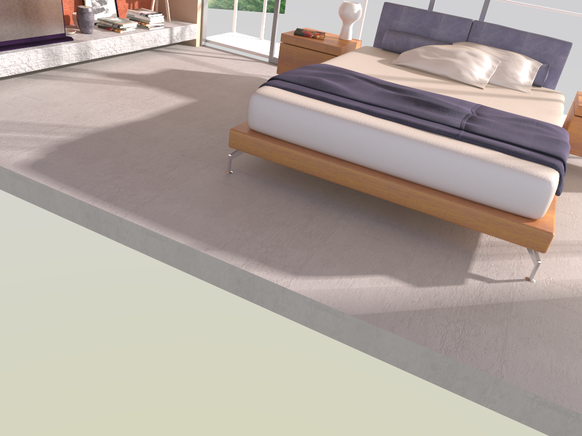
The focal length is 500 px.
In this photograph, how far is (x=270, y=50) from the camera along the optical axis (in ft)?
19.5

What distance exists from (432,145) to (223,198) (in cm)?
125

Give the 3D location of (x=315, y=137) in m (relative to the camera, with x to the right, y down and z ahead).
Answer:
(0.15, -0.48, 3.00)

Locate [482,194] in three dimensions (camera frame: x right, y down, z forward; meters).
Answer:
(1.02, -0.13, 2.70)

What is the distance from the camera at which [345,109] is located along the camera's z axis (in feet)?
9.92

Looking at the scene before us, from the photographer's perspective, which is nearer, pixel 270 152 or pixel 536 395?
pixel 536 395

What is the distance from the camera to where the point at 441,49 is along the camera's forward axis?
4192 millimetres

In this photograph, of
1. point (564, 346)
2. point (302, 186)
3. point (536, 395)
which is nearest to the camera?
point (536, 395)

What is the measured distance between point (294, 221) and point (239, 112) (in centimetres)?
181

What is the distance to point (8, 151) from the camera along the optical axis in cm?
320

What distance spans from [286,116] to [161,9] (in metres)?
4.08

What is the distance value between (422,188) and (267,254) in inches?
37.7

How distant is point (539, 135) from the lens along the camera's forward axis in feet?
9.79

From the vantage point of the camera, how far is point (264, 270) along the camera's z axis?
2.49 meters

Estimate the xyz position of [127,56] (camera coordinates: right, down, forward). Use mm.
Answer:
(-1769, -1745, 5439)

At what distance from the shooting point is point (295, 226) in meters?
2.89

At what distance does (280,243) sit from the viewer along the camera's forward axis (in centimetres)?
272

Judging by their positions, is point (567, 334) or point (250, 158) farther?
point (250, 158)

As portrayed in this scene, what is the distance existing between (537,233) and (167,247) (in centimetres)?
193

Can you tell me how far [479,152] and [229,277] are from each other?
1481 mm

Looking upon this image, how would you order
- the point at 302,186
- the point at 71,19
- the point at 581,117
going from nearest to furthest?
1. the point at 302,186
2. the point at 581,117
3. the point at 71,19

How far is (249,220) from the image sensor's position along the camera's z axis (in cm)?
287

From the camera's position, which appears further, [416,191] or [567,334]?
[416,191]
